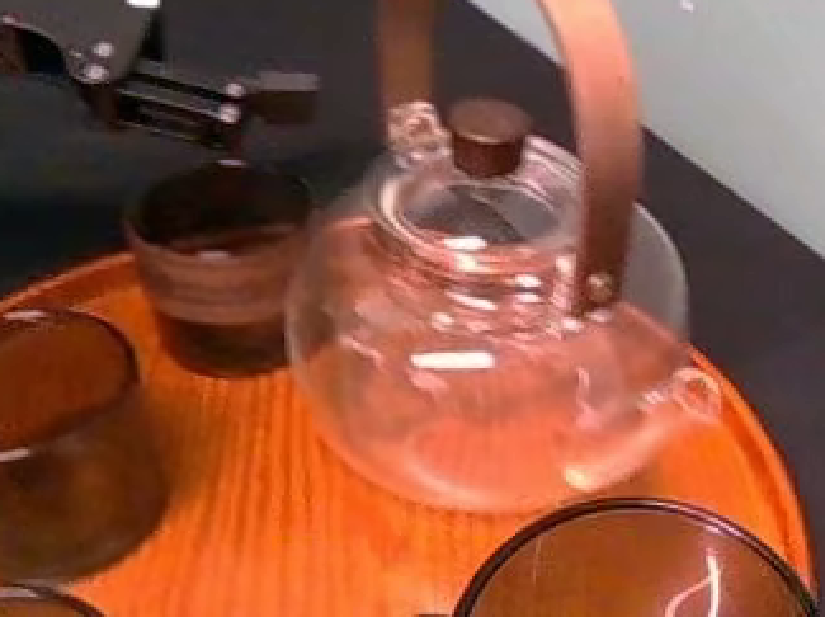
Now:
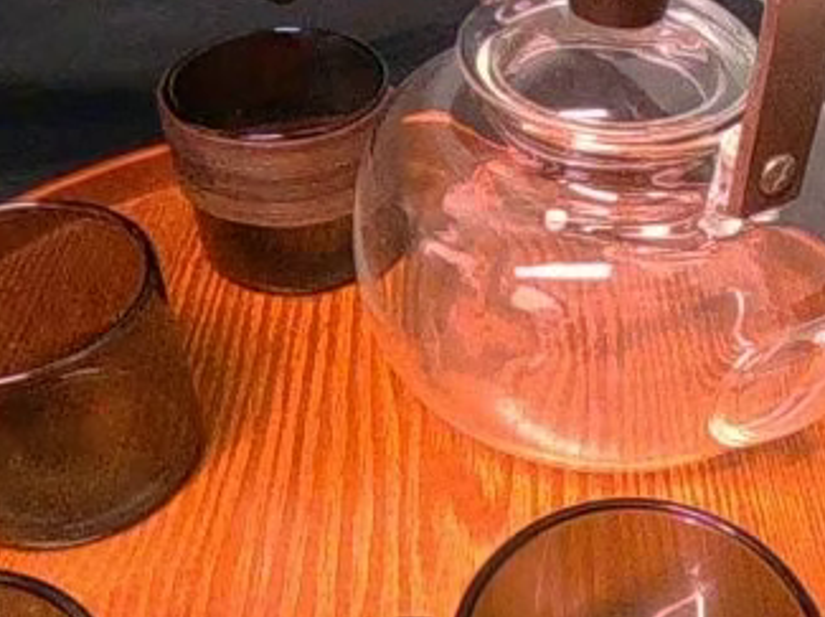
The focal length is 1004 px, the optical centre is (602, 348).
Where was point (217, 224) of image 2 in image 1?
[173, 322]
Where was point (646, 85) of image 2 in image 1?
[511, 217]
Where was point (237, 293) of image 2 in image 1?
[190, 377]
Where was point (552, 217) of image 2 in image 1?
[441, 319]
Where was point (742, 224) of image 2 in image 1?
[579, 322]
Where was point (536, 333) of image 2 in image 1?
[433, 407]
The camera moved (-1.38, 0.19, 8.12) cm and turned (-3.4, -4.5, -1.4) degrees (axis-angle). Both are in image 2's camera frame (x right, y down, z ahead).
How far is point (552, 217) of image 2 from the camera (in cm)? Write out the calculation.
In image 1: (441, 319)
Lens distortion: small
Corrected for the turn = (441, 319) rotated by (3.4, 4.5, 1.4) degrees = (522, 257)
Parallax in y = 257 - 217 = 40 px
Pixels from centre = 257 - 348 = -91 px
Depth = (focal length × move down - pixels from centre × move ahead) / parallax = (1004 × 0.19 - (-91) × 8.12) / 40 = (190.76 - (-738.92)) / 40 = 929.68 / 40 = 23.2 cm
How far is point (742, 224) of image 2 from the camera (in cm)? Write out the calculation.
In image 1: (579, 322)
Lens distortion: small
Corrected for the turn = (579, 322) rotated by (3.4, 4.5, 1.4) degrees = (659, 263)
Parallax in x = 659 - 742 = -83 px
Pixels from centre = 659 - 602 = 57 px
Depth = (focal length × move right - pixels from centre × move ahead) / parallax = (1004 × (-1.38) - 57 × 8.12) / (-83) = (-1385.52 - 462.84) / (-83) = -1848.36 / (-83) = 22.3 cm
